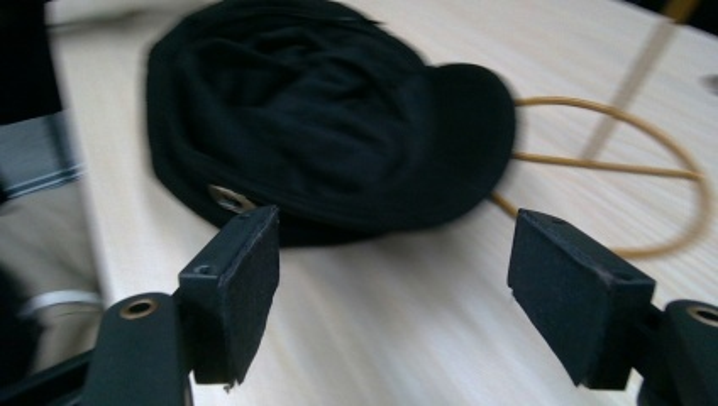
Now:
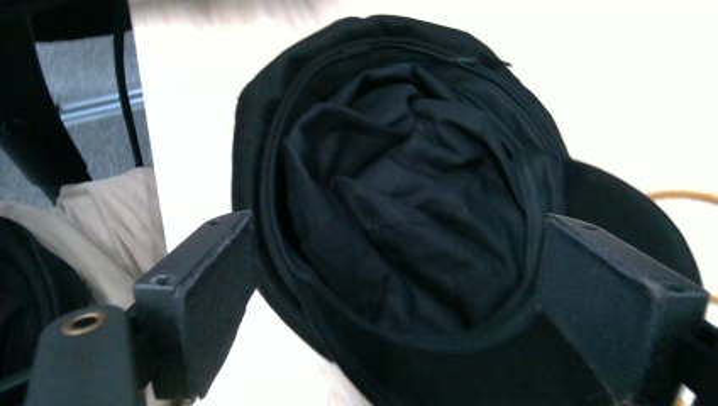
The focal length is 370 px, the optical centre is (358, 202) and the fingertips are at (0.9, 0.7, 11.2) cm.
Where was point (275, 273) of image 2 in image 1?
[181, 167]
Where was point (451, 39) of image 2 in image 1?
[328, 7]
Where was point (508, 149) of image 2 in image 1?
[387, 79]
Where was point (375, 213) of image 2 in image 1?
[274, 127]
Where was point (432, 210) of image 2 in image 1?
[326, 122]
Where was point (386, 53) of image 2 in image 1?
[273, 20]
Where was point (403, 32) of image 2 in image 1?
[286, 4]
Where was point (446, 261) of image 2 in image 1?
[339, 152]
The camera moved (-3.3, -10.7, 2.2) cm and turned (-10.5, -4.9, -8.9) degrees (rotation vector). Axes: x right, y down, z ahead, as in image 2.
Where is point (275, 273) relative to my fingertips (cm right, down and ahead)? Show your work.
In image 1: (181, 167)
Lens distortion: small
With the camera's turn undone = (181, 167) rotated by (10.5, 4.9, 8.9) degrees = (225, 74)
Parallax in y = 74 - 273 = -199 px
Pixels from centre = 74 - 202 = -128 px
Depth = (focal length * move down - pixels from centre * move ahead) / parallax = (370 * (-10.7) - (-128) * 2.2) / (-199) = (-3959 - (-281.6)) / (-199) = -3677.4 / (-199) = 18.5 cm
Right of the camera = (x - centre x) * depth / focal length = (275 - 358) * 18.5 / 370 = -4.2 cm
Down from the camera = (y - centre y) * depth / focal length = (273 - 202) * 18.5 / 370 = 3.5 cm
From the fingertips = (right, down, depth) - fingertips = (-4.2, 3.5, 18.5) - (0.9, 0.7, 11.2) = (-5.1, 2.8, 7.3) cm
Between the fingers? no
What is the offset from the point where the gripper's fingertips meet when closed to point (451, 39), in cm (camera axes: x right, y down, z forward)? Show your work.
In image 1: (328, 7)
Lens distortion: small
With the camera's turn undone = (328, 7) rotated by (10.5, 4.9, 8.9) degrees = (398, -90)
Parallax in y = -90 - 39 = -129 px
Pixels from centre = -90 - 202 = -292 px
Depth = (focal length * move down - pixels from centre * move ahead) / parallax = (370 * (-10.7) - (-292) * 2.2) / (-129) = (-3959 - (-642.4)) / (-129) = -3316.6 / (-129) = 25.7 cm
Right of the camera = (x - centre x) * depth / focal length = (451 - 358) * 25.7 / 370 = 6.5 cm
Down from the camera = (y - centre y) * depth / focal length = (39 - 202) * 25.7 / 370 = -11.3 cm
From the fingertips = (right, down, depth) - fingertips = (6.5, -11.3, 25.7) - (0.9, 0.7, 11.2) = (5.6, -12.0, 14.5) cm
Between the fingers? no
